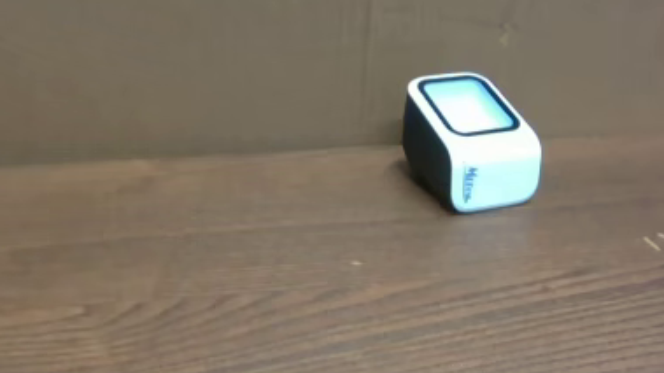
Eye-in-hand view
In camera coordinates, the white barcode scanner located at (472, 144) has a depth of 480 millimeters.
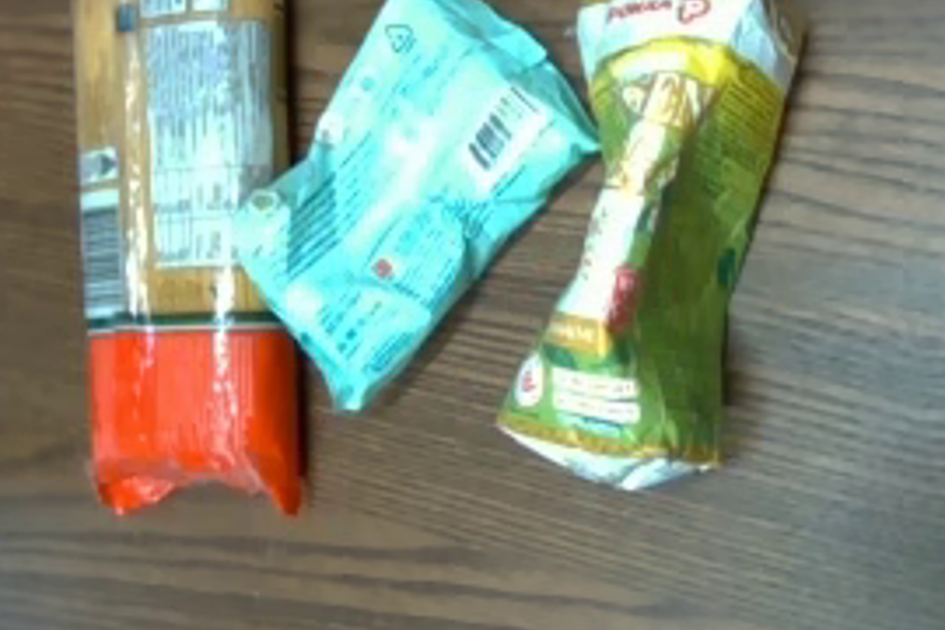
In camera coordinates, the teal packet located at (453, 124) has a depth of 341 millimeters.
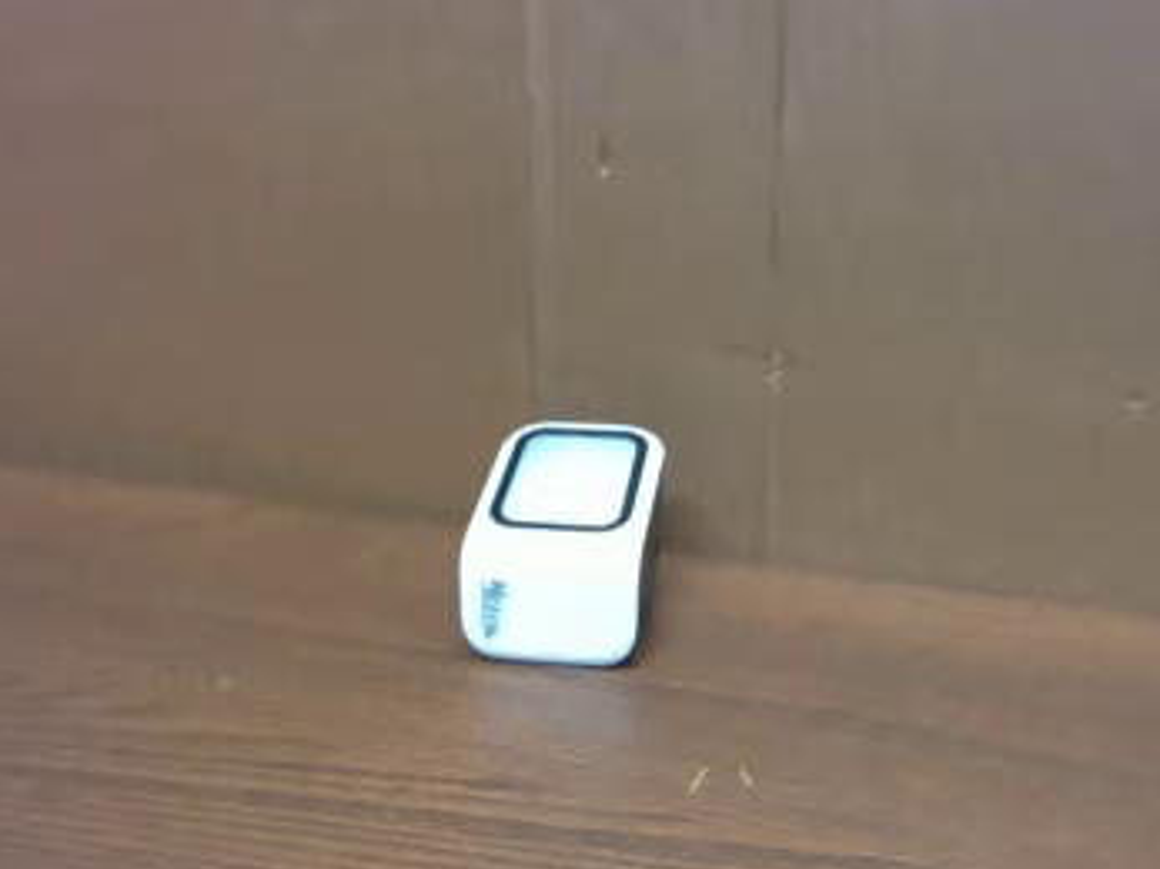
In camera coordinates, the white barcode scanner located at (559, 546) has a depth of 526 millimeters.
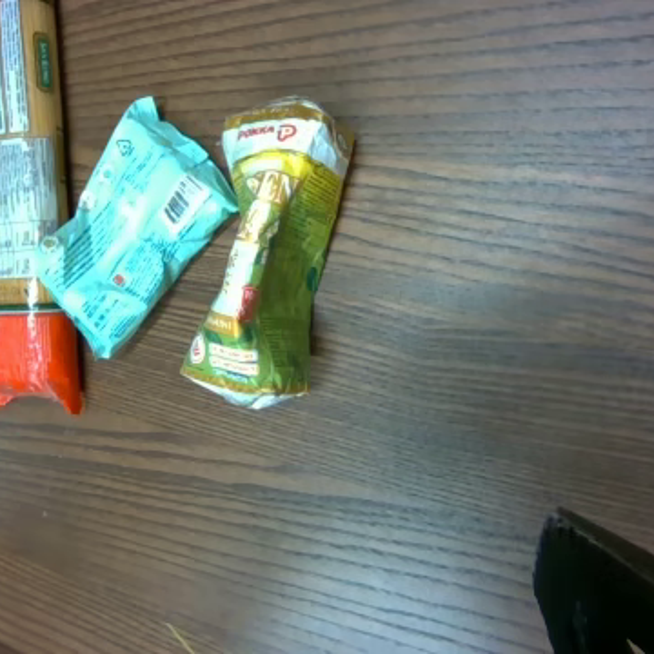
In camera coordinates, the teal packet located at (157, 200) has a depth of 308 millimeters.
